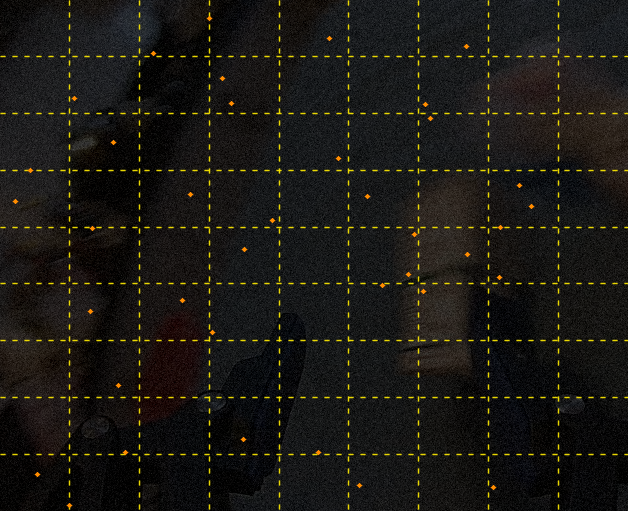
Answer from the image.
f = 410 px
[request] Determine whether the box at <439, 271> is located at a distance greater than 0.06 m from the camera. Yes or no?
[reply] yes
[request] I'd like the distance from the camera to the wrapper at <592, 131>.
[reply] 0.116 m
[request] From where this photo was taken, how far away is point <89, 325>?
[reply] 0.852 m
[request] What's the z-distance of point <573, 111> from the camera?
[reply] 0.117 m
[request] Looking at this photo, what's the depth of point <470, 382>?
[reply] 0.160 m
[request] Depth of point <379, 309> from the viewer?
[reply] 0.221 m
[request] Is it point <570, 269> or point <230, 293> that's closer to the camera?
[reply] point <570, 269>
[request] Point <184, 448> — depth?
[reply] 0.070 m
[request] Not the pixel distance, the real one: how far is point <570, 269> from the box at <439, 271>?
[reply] 0.056 m
